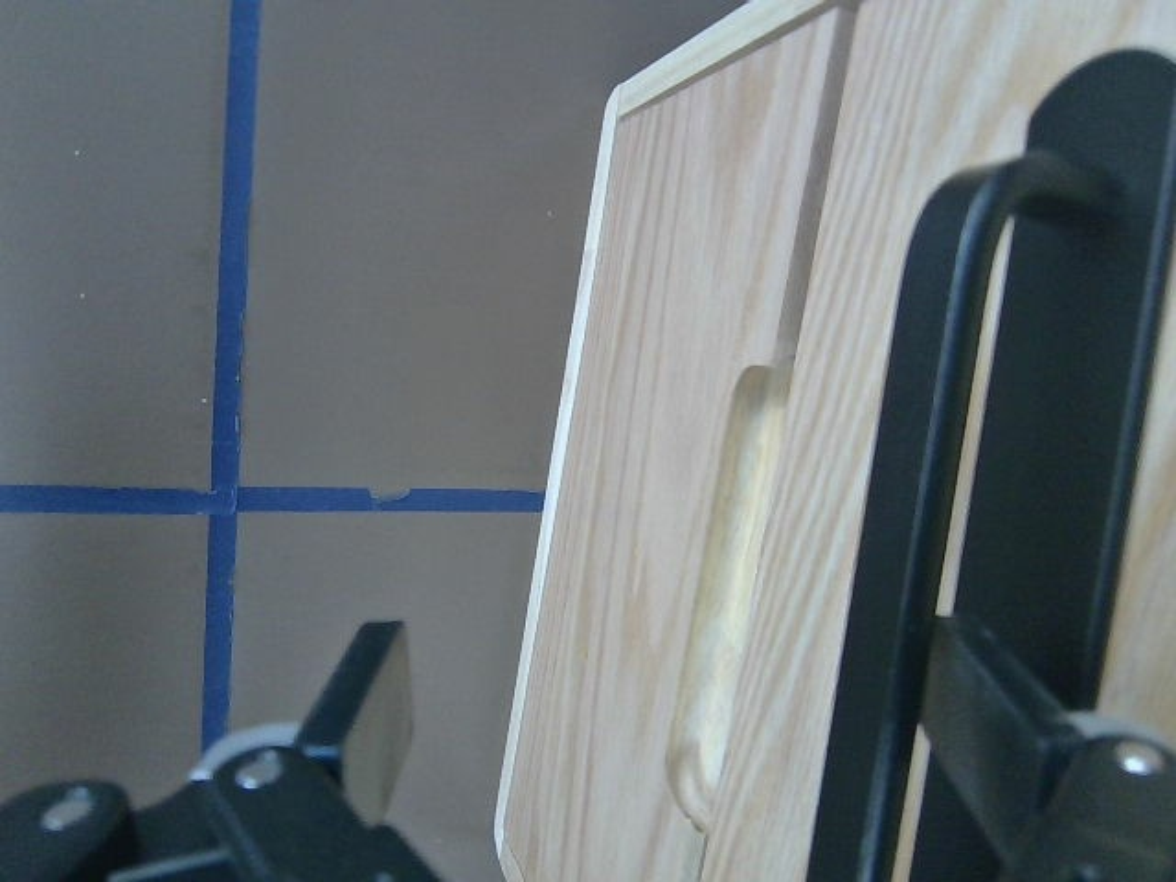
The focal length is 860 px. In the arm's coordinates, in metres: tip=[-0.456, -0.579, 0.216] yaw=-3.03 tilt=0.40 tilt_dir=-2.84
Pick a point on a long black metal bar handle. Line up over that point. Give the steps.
Long black metal bar handle: at (969, 210)
Going straight down, the gripper lands at: (442, 470)
Error right in the picture ≈ 0.034 m
Error up in the picture ≈ 0.076 m
Picture right, in the arm's axes = (cos(yaw), sin(yaw)) = (cos(-3.03), sin(-3.03)) = (-0.994, -0.111)
Picture up, in the arm's axes = (-sin(yaw), cos(yaw)) = (0.111, -0.994)
Move = error right × picture right + error up × picture up = 0.034 × (-0.994, -0.111) + 0.076 × (0.111, -0.994) = (-0.025, -0.079) m
New position = tip + move = (-0.456, -0.579) + (-0.025, -0.079) = (-0.481, -0.658) m
Length of the move = √((-0.025)² + (-0.079)²) = 0.083 m
Lined up before the move (within 0.02 m)? 0.083 ≥ 0.02, so no
